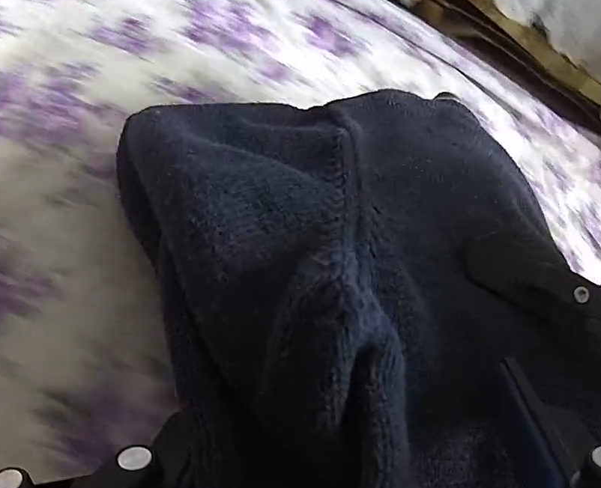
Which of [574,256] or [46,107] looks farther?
[574,256]

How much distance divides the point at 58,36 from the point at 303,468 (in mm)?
249

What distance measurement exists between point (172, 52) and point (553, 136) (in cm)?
43.9

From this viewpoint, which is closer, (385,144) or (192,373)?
(192,373)

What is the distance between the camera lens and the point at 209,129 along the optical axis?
0.587ft

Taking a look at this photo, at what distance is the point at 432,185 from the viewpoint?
0.177 metres

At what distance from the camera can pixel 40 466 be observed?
9.8 centimetres

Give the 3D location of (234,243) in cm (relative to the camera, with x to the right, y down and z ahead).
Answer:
(-1.8, 0.0, 12.7)

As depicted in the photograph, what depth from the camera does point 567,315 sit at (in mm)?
123

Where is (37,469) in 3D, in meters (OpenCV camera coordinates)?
(-0.072, 0.058, 0.097)

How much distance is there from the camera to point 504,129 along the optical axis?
17.16 inches

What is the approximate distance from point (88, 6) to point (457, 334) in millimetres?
278

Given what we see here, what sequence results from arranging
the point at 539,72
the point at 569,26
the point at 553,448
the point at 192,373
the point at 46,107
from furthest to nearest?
the point at 539,72
the point at 569,26
the point at 46,107
the point at 192,373
the point at 553,448

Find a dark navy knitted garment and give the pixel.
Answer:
(334, 331)

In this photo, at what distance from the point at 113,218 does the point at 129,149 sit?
0.026 meters

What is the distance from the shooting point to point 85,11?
23.9 cm

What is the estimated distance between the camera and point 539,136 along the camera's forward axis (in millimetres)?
474

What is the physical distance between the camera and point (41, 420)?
10.6 centimetres
